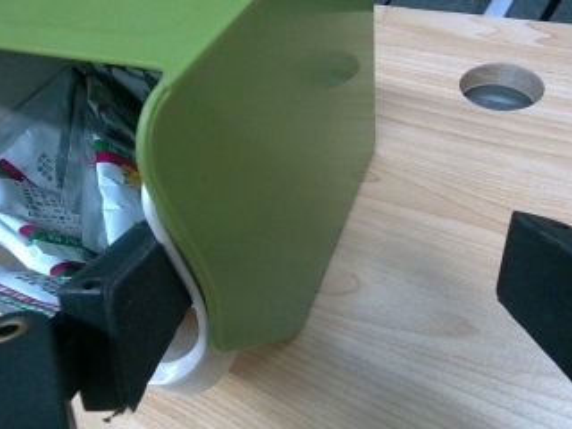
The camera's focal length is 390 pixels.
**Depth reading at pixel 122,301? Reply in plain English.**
Maybe 6.5 cm.

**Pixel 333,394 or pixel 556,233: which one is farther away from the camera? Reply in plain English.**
That would be pixel 333,394.

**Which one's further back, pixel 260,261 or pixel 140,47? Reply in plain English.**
pixel 260,261

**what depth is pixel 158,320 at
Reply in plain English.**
It's about 7.5 cm away.

